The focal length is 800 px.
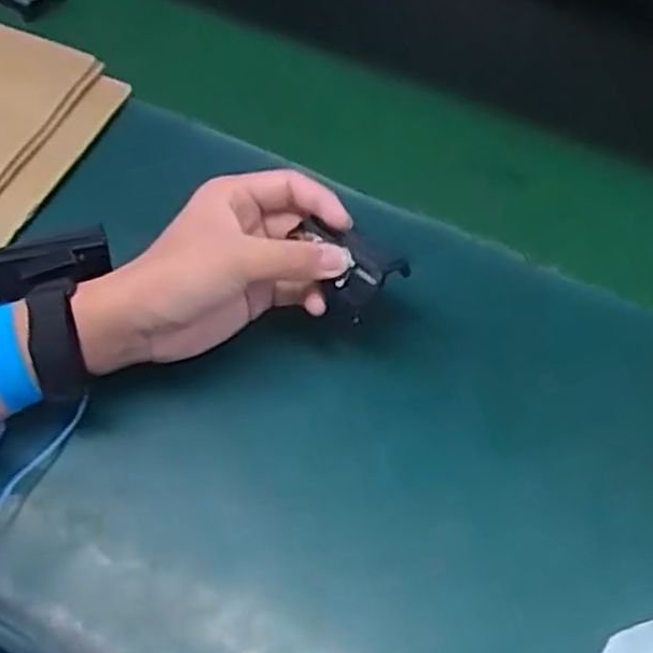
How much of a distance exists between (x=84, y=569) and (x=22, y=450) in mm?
78

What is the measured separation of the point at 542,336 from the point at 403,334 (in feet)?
0.289

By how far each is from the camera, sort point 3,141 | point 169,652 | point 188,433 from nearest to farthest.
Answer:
point 169,652
point 188,433
point 3,141

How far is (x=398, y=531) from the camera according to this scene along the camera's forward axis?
47.1 cm

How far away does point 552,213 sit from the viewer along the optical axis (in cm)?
62.0

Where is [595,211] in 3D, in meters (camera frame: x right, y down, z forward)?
(0.212, -0.090, 0.621)

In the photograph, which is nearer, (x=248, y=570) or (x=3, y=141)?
(x=248, y=570)

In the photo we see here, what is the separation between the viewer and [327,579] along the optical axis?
0.462 metres

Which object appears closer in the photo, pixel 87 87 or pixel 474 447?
pixel 474 447

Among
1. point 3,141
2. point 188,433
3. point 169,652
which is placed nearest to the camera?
point 169,652

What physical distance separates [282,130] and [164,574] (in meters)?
0.403

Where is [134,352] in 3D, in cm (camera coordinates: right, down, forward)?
(-11.2, 1.5, 47.2)

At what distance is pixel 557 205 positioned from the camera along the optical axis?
2.033 ft

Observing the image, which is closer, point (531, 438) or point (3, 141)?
point (531, 438)

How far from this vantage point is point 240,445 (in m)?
0.489

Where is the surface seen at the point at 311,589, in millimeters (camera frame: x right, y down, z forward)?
(-8, 148, 460)

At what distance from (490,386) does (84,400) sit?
244 millimetres

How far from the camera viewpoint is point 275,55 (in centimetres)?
67.2

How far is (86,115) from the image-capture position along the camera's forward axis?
2.032 ft

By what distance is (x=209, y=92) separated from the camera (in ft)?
2.322

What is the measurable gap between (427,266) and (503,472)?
137 mm

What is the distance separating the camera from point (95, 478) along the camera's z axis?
479mm

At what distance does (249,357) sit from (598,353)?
21.9 cm
